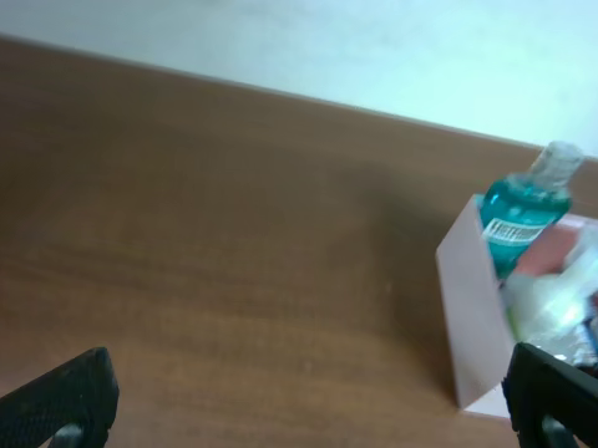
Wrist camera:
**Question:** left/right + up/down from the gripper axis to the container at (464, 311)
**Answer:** 14.4 cm right, 17.4 cm down

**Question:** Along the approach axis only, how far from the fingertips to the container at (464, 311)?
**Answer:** 24.1 cm

